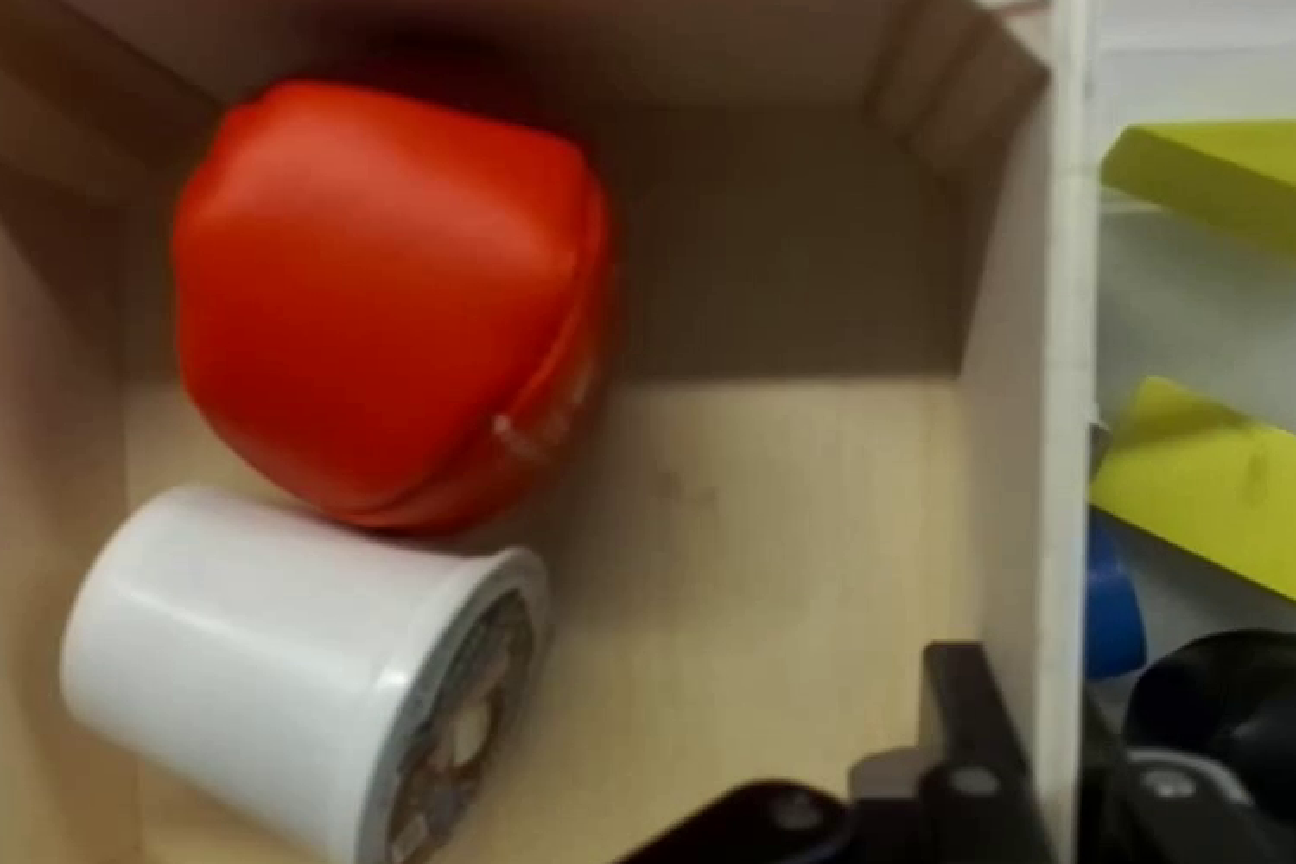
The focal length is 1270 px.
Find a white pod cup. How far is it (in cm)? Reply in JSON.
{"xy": [298, 686], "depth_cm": 14.1}
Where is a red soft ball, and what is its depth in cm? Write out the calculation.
Location: (391, 306)
Endpoints: (173, 268), (605, 355)
Size in the image = √((605 - 173)² + (355 - 268)²) = 441 px
Real size ≈ 4.6 cm
Distance from the camera = focal length × real size / size in the image = 1270 × 4.6 / 441 = 13.2 cm
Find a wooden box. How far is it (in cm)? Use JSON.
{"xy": [756, 529], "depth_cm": 17.8}
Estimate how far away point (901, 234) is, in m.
0.174
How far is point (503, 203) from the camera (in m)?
0.135
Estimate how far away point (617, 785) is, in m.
0.185
